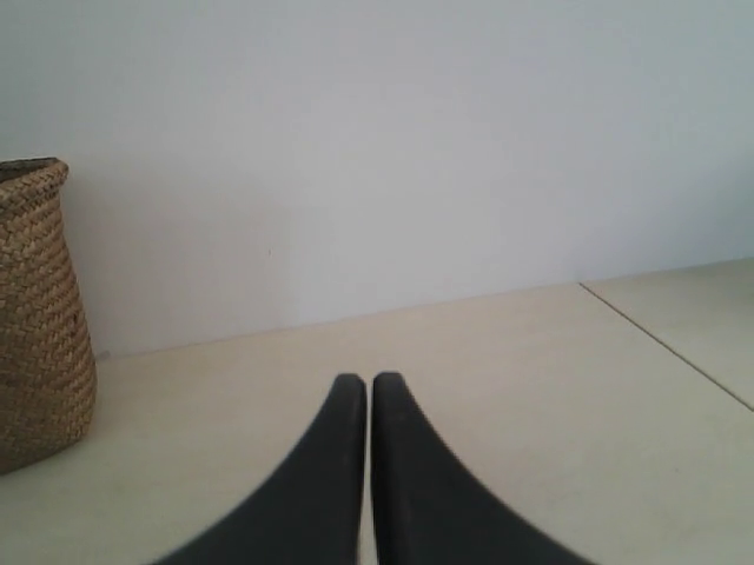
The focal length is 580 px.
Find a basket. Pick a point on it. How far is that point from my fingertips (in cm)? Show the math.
Where the fingertips would meet: pixel (372, 412), depth ~ 12.0 cm
Basket: pixel (48, 377), depth ~ 49.2 cm
Ahead = object depth - fingertip depth = 49.2 - 12.0 = 37.2 cm
Right of the fingertips ~ -27.3 cm
Down from the fingertips ~ 6.8 cm
Distance = sqrt(ahead**2 + right**2 + down**2) = sqrt(37.2**2 + (-27.3)**2 + 6.8**2) = 46.6 cm
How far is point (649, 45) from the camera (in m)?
0.646
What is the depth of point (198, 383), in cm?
60.8
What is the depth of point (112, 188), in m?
0.605
